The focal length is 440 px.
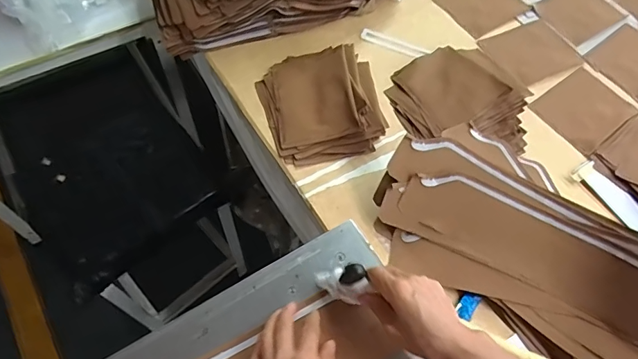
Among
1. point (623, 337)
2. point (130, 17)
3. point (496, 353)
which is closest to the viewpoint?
point (496, 353)

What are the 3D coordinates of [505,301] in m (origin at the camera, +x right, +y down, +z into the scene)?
(0.274, 0.180, 0.645)

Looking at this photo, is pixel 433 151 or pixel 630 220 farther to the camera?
pixel 630 220

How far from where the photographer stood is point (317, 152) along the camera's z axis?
2.519 ft

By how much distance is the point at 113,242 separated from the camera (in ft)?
2.853

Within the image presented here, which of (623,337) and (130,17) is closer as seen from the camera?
(623,337)

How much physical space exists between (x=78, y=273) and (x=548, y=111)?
962 mm

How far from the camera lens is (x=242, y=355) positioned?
0.486 metres

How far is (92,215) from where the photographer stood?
91.1 centimetres

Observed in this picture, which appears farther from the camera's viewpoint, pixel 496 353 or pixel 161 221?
pixel 161 221

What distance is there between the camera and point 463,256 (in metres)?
0.669

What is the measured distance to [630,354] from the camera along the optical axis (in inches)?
22.50

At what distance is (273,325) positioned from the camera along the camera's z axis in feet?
1.543

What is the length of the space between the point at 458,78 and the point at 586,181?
29.6 cm

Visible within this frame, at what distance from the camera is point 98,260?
2.801 ft

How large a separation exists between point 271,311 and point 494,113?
543 mm

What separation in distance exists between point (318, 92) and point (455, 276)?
0.391m

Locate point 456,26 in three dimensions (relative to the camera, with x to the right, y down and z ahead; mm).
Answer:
(300, -334, 972)

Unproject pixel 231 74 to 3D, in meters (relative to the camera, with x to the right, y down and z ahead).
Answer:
(-0.169, -0.203, 0.861)

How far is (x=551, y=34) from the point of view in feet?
3.176

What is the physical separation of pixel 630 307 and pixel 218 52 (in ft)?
2.642

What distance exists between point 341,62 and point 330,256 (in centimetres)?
40.0

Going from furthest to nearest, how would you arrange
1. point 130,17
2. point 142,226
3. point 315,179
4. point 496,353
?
point 130,17
point 142,226
point 315,179
point 496,353
